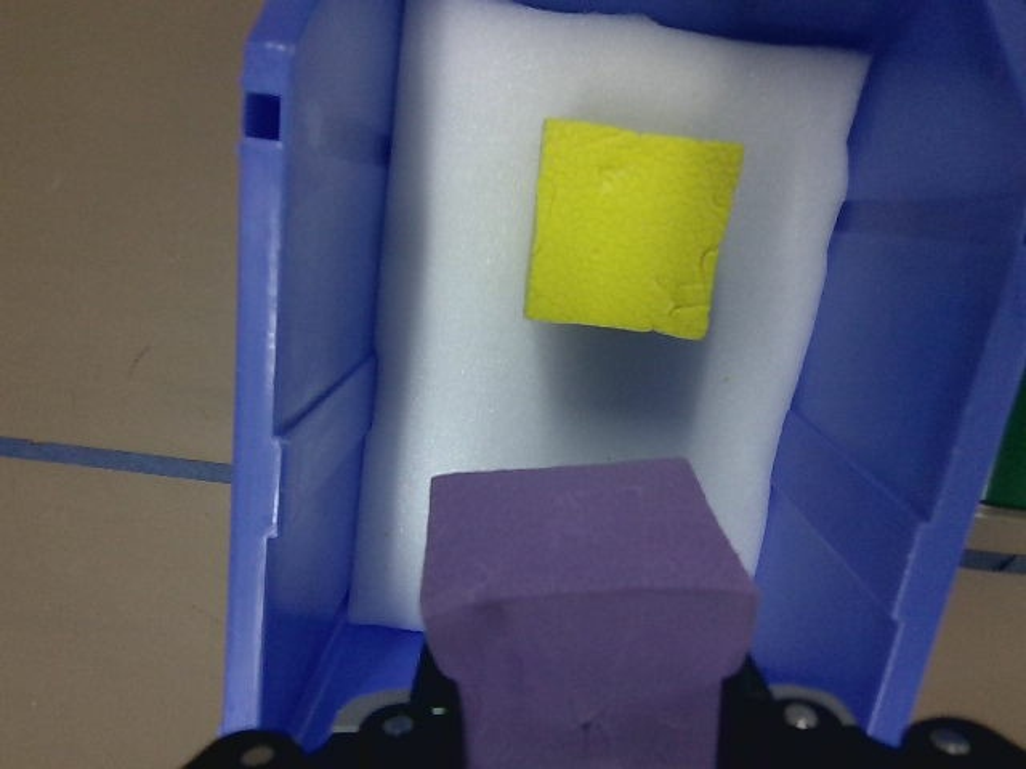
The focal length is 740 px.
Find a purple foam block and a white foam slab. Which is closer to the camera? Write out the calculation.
Purple foam block: pixel (589, 593), depth ≈ 11.4 cm
White foam slab: pixel (486, 388), depth ≈ 29.9 cm
Compare the depths: 11.4 < 29.9
Closer: purple foam block
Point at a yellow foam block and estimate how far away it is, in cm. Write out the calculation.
Pixel: (632, 215)
Opposite edges: (620, 327), (644, 134)
Apparent span = √((644 − 620)² + (327 − 134)²) = 194 px
Real span ≈ 5.7 cm
Depth = focal length × real span / apparent span = 740 × 5.7 / 194 = 21.7 cm
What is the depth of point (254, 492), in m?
0.204
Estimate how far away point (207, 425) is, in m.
0.343
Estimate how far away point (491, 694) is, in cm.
12.0
